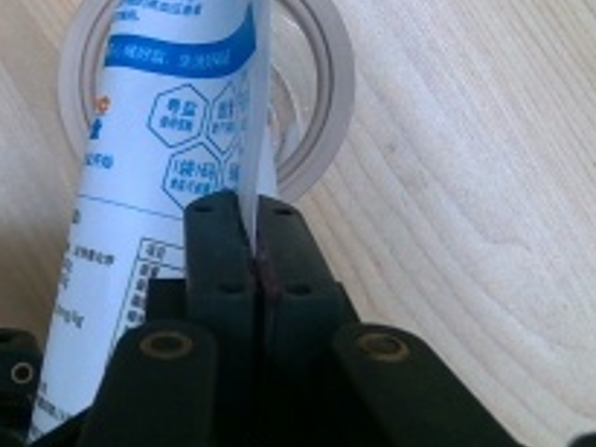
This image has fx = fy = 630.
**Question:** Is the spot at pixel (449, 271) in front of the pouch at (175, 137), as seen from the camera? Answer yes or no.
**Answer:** no

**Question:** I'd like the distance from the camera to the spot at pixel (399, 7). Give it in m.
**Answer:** 0.268 m

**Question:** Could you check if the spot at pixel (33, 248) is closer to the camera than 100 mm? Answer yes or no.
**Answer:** no

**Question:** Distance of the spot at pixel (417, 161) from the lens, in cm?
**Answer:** 27.1 cm

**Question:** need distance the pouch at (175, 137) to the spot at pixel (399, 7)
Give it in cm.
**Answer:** 16.8 cm

